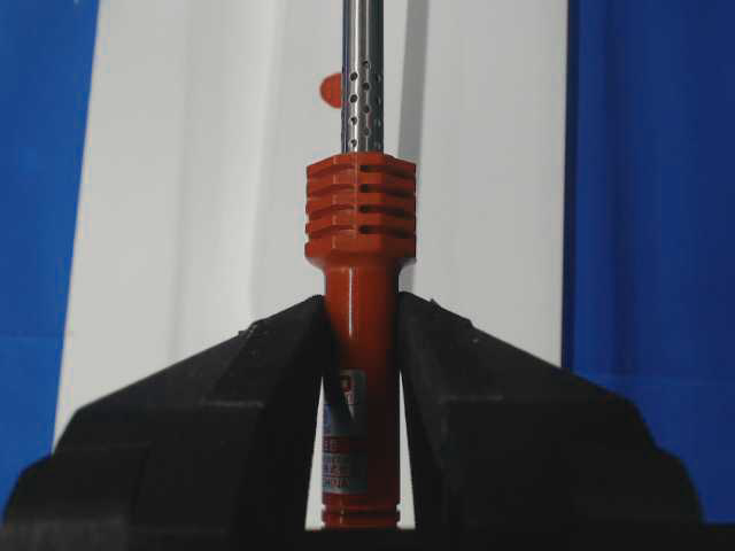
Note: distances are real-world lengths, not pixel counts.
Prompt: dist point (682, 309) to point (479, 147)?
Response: 12.4 centimetres

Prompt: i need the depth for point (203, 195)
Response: 33.9 centimetres

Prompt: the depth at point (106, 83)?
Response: 34.5 centimetres

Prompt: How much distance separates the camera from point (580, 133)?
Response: 36.6 centimetres

